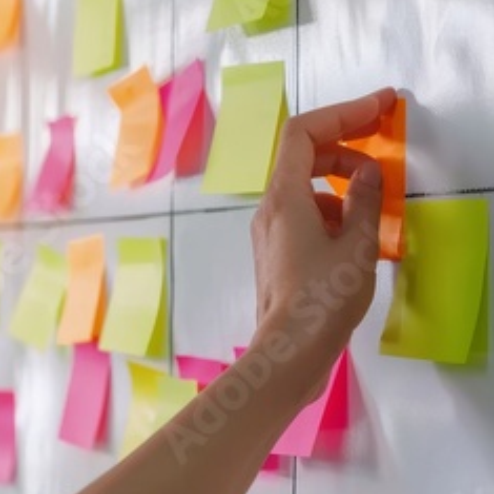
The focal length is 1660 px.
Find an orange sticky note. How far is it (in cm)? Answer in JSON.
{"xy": [392, 177], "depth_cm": 77.1}
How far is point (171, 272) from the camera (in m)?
0.933
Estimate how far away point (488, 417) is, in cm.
73.6
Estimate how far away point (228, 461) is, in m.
0.677
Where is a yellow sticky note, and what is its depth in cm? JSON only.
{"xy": [442, 284], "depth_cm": 74.8}
